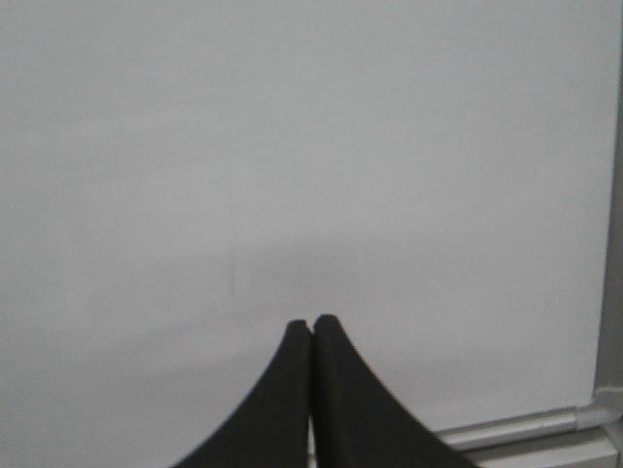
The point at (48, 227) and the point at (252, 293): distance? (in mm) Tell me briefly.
Straight-line distance, the point at (48, 227) to the point at (252, 293): 96 millimeters.
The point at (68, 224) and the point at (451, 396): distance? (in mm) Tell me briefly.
Straight-line distance, the point at (68, 224) to the point at (451, 396): 224 millimeters.
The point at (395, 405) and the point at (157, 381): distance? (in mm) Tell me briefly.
Straight-line distance, the point at (395, 405) to the point at (157, 381): 211 millimeters.
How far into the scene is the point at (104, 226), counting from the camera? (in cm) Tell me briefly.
From the lens, the point at (104, 226) is about 21.5 centimeters away.
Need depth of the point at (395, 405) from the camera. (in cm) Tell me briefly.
The estimated depth of the point at (395, 405) from the camera is 7.7 centimeters.
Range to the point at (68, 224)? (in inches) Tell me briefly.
The range from the camera to the point at (68, 224) is 8.4 inches.
